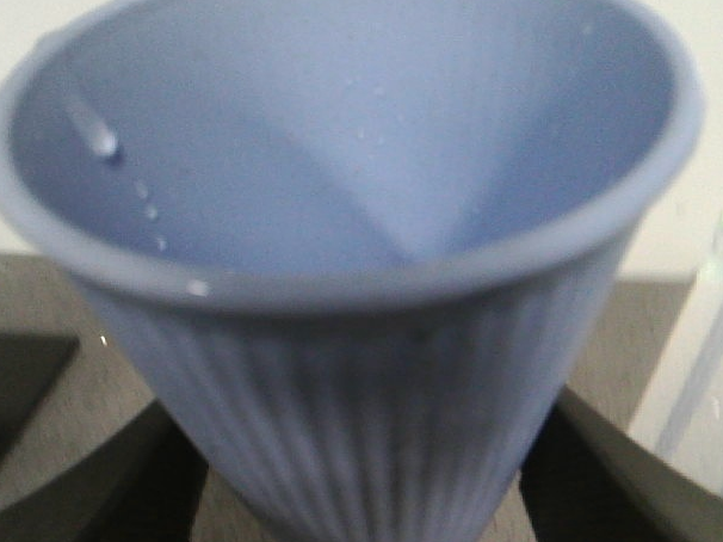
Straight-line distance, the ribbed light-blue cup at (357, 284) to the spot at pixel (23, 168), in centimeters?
around 4.7 cm
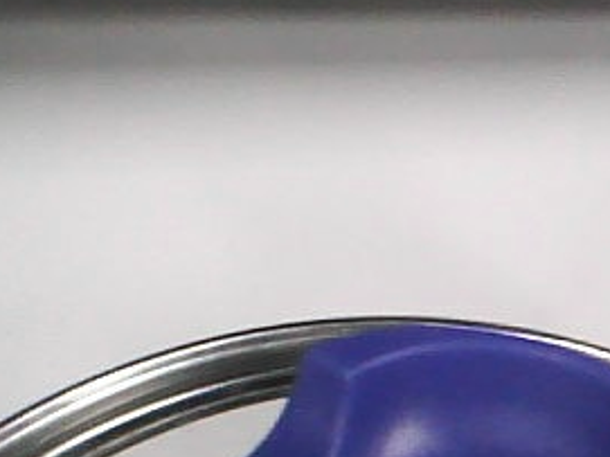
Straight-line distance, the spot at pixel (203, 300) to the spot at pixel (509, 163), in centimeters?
around 12.9 cm
